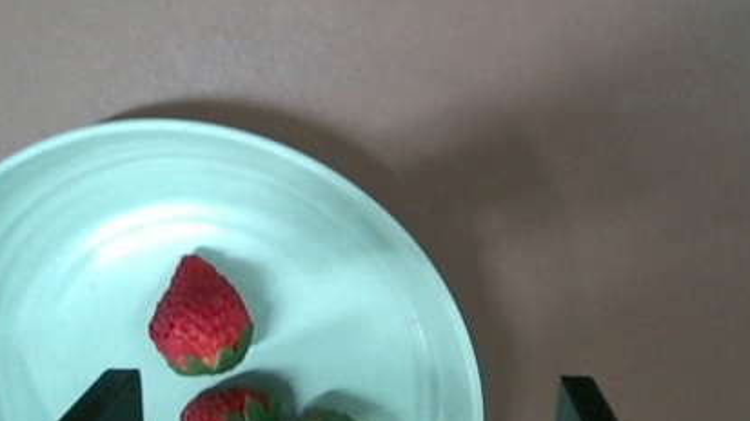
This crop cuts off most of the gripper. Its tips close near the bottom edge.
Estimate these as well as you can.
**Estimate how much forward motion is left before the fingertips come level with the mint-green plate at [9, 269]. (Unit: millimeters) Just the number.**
77

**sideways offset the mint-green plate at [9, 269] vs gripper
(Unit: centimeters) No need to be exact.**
12 to the left

